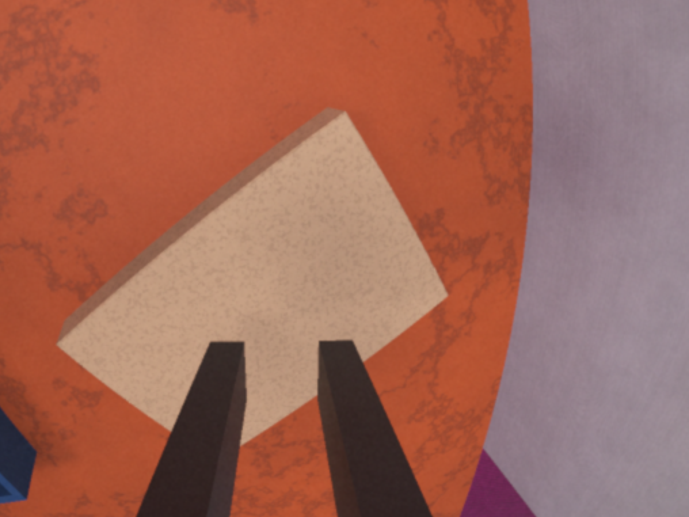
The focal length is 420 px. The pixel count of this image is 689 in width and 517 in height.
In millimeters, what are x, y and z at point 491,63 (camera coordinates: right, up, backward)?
(77, 97, -188)

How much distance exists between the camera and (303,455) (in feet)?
0.830

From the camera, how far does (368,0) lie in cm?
15.4

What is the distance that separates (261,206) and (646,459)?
2.305 feet

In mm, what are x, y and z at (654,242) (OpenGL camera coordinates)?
(417, 21, -455)

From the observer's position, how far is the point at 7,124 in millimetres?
118

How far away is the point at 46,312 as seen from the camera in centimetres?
15.4

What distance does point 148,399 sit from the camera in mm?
168

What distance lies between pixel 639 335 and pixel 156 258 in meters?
0.628

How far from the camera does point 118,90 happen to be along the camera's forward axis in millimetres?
133

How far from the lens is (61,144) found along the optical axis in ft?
0.431

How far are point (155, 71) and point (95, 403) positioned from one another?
0.166m

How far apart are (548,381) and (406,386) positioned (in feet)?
1.974

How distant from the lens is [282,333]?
180 mm

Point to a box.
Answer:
(263,280)
